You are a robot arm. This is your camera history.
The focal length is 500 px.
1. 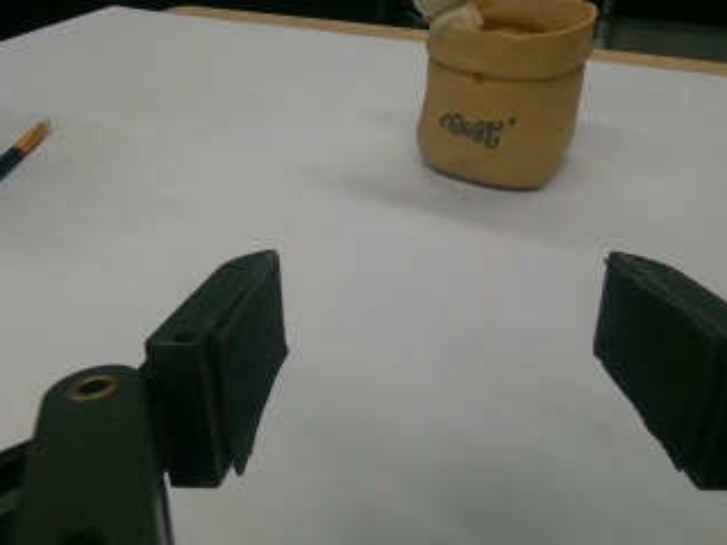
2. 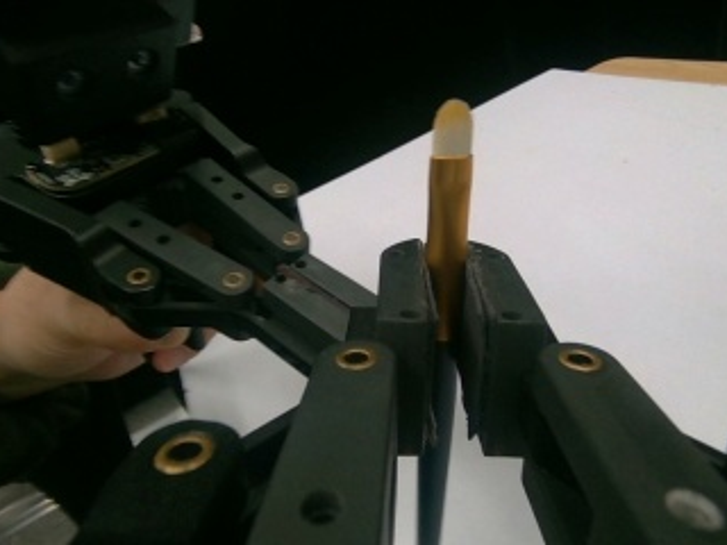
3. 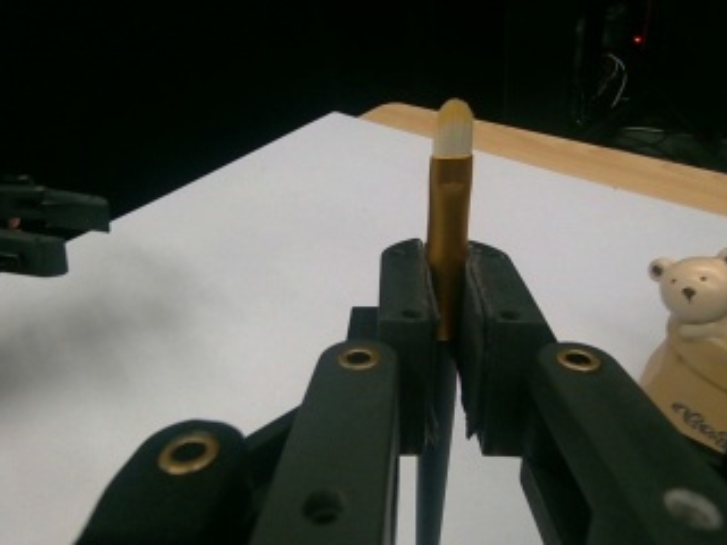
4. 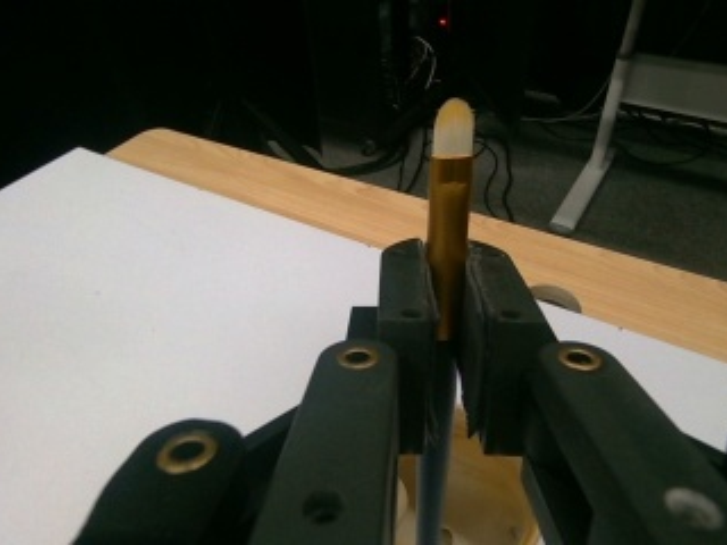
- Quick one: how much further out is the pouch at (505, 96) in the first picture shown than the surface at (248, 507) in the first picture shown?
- About 73 mm.
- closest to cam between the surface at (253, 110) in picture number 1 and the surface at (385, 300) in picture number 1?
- It looks like the surface at (385, 300) in picture number 1 is nearer.
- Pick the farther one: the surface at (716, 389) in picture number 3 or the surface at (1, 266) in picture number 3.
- The surface at (1, 266) in picture number 3 lies farther out.
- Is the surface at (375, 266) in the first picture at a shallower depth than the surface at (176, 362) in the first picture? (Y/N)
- N.
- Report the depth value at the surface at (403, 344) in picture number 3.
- That's 80 mm.
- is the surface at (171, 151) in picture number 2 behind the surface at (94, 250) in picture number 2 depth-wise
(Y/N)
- Y.
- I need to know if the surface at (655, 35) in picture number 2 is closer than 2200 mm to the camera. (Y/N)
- Y.
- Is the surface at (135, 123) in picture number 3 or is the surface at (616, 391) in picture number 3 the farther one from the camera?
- the surface at (135, 123) in picture number 3
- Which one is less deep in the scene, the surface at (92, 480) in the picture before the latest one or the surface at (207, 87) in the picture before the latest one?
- The surface at (92, 480) in the picture before the latest one.
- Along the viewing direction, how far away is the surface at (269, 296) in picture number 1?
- Roughly 92 mm.
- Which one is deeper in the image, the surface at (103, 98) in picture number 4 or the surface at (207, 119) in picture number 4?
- That's the surface at (207, 119) in picture number 4.
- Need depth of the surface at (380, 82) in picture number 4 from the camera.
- The depth is 1542 mm.
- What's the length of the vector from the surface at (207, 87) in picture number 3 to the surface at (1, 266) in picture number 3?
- roughly 1076 mm
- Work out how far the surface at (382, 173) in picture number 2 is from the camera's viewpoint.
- I'd say 492 mm.
